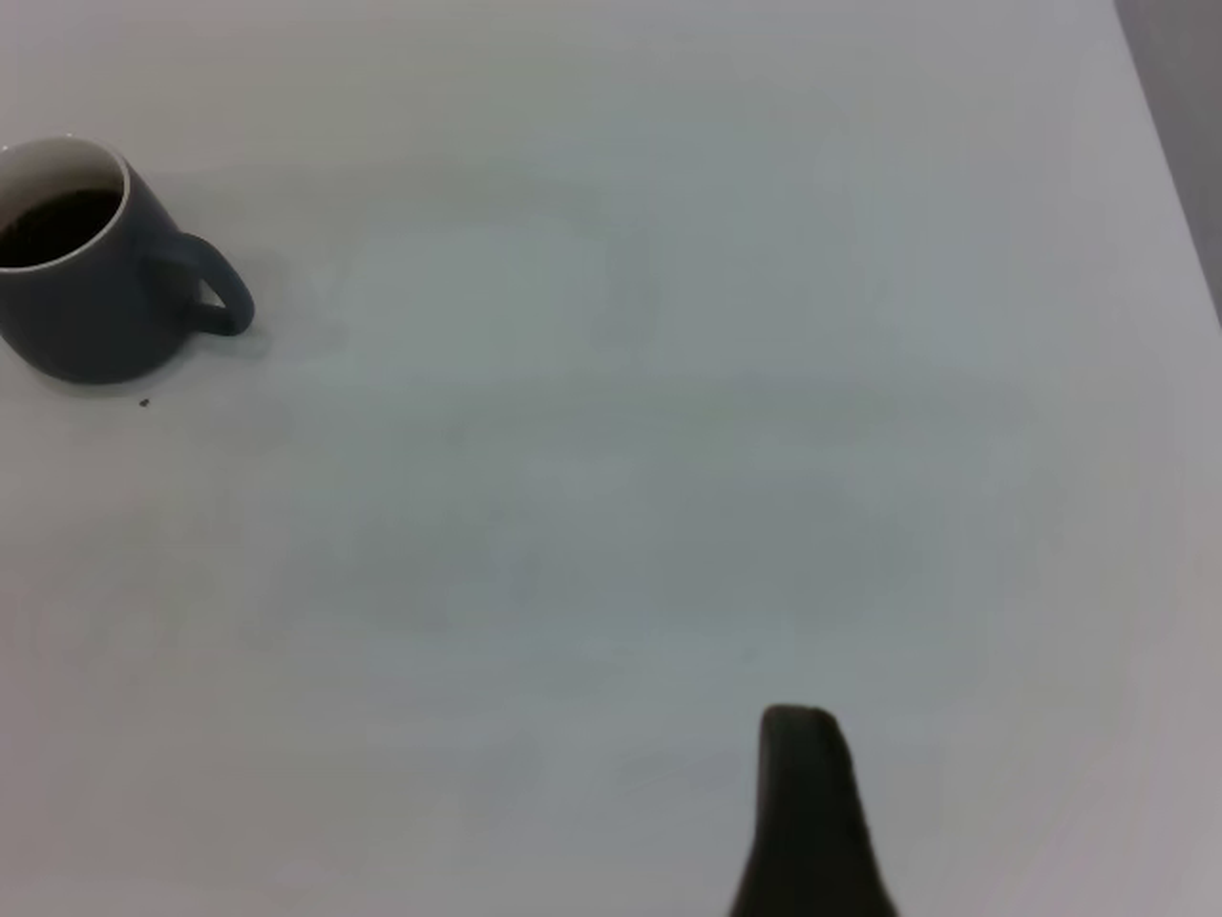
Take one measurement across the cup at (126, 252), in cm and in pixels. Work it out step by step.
Actual span ≈ 10.5 cm
Edges: (126, 163), (126, 379)
Span in pixels = 379 − 163 = 216 px
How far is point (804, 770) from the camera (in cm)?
11.0
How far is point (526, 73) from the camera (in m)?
0.672
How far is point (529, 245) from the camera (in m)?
0.608
